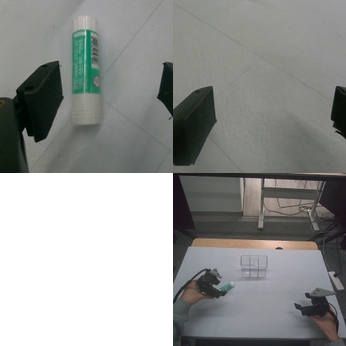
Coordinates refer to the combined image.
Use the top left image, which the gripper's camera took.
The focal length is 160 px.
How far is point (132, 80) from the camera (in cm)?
15.7
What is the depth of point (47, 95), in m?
0.089
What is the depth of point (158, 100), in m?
0.154
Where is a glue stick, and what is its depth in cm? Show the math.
Position in the image: (86, 70)
Opposite edges: (86, 15), (86, 124)
Span in the image = 124 − 15 = 109 px
True span ≈ 9.5 cm
Distance from the camera = focal length × true span ÷ span in the image = 160 × 9.5 ÷ 109 = 13.9 cm
